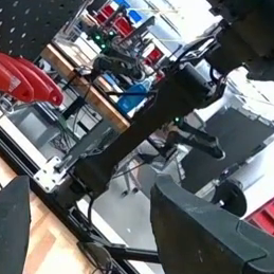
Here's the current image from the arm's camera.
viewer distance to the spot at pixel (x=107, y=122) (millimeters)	2062
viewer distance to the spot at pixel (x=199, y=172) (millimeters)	5291
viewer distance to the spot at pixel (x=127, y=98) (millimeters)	2230
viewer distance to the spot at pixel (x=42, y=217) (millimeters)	690
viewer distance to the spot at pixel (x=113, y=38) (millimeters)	2306
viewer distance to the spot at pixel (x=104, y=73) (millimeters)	2213
